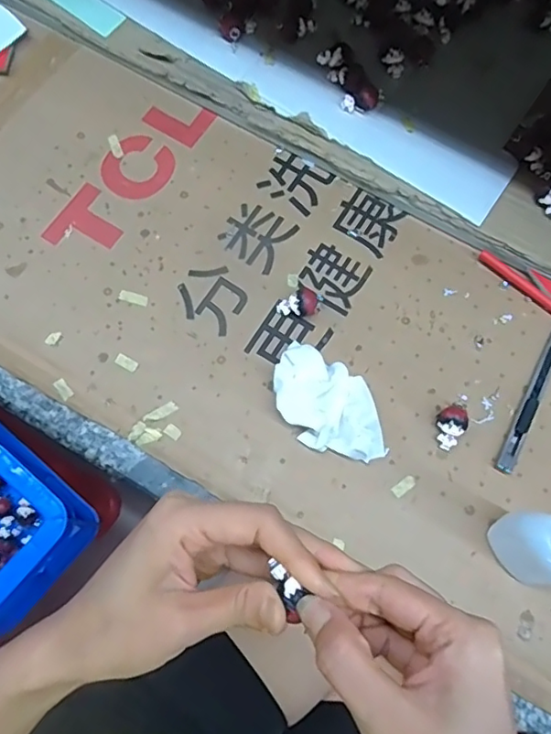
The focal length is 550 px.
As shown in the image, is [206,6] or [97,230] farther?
[206,6]

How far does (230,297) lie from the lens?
41.2 centimetres

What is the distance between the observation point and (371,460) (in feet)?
1.24

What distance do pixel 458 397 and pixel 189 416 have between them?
192 mm

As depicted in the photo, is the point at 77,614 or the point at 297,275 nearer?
the point at 77,614

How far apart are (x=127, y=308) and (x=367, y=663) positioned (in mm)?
289

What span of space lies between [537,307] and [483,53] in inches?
8.99

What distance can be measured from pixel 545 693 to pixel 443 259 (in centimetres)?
30.3

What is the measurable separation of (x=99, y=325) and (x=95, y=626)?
0.22m

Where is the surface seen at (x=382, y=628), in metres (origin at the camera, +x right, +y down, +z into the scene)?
(0.051, 0.126, 0.266)

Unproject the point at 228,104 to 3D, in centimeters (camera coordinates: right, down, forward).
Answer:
(-3.8, -21.3, 44.9)

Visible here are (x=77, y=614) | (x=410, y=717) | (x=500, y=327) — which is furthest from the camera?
(x=500, y=327)

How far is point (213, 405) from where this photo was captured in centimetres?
38.6

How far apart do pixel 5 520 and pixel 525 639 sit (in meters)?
0.51

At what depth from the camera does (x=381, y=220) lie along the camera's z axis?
17.35 inches

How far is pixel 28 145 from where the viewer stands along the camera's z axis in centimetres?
44.0

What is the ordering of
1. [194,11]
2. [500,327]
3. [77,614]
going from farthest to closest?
1. [194,11]
2. [500,327]
3. [77,614]

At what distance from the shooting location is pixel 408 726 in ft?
0.64

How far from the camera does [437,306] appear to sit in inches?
16.54

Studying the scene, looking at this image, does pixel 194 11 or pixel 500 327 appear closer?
pixel 500 327

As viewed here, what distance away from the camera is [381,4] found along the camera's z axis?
478 mm

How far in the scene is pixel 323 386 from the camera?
1.225 ft

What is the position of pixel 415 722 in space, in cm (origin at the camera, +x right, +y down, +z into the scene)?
(5.0, 12.7, 19.7)
